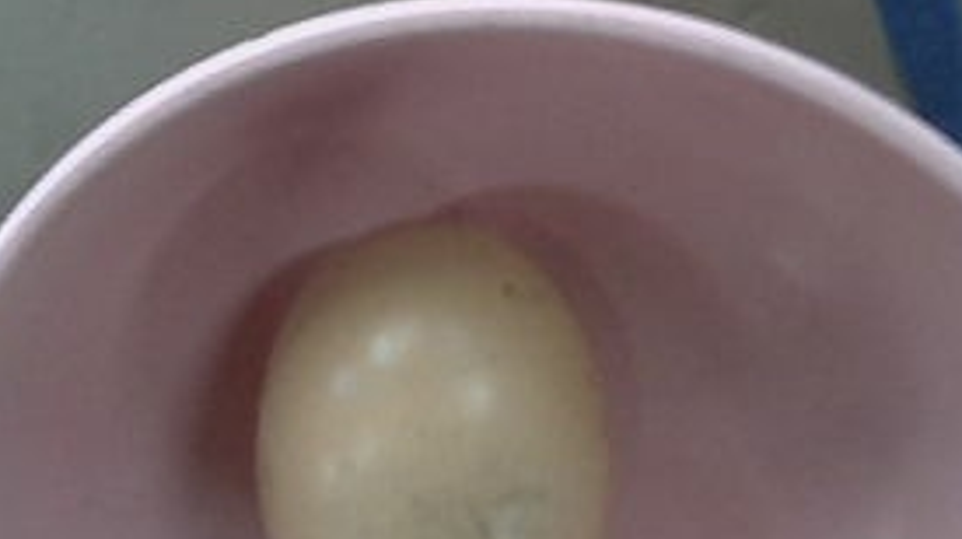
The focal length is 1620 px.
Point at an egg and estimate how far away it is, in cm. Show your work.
Pixel: (432, 421)
Endpoints: (257, 462), (606, 462)
Span in pixels = 606 - 257 = 349 px
True span: about 4.2 cm
Depth = focal length * true span / span in pixels = 1620 * 4.2 / 349 = 19.5 cm
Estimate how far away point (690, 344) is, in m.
0.203
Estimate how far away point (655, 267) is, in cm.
20.0
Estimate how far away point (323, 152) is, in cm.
19.2
